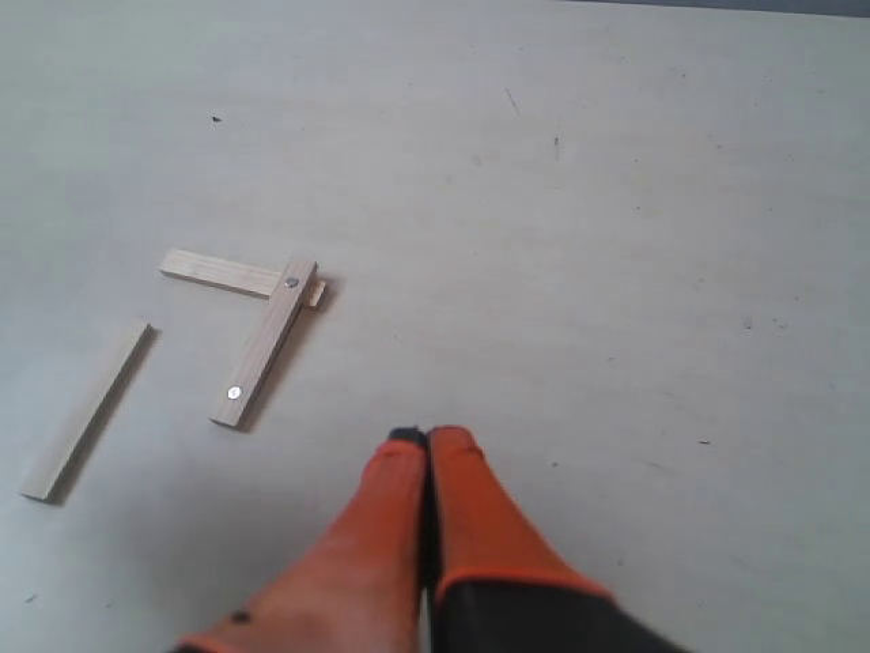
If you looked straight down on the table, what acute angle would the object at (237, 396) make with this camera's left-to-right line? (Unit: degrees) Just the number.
71
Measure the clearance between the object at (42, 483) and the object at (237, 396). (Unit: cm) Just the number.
6.3
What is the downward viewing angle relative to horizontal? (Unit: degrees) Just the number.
56
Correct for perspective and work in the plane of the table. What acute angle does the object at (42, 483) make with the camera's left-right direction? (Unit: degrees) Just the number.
74
